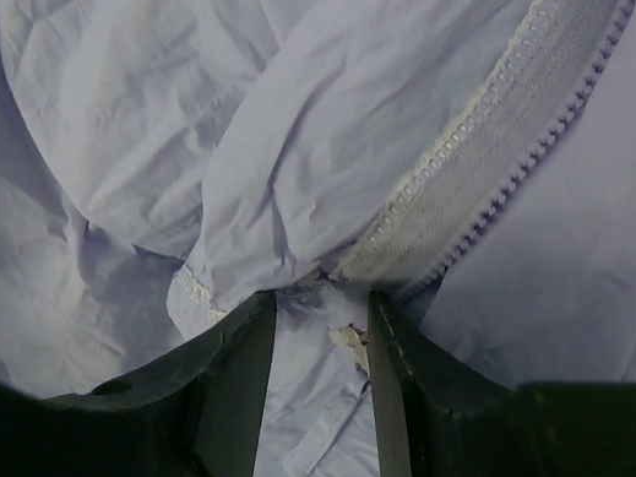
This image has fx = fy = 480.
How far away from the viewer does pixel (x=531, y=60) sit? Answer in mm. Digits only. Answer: 110
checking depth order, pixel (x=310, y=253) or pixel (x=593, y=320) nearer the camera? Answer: pixel (x=593, y=320)
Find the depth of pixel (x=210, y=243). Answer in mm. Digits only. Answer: 149
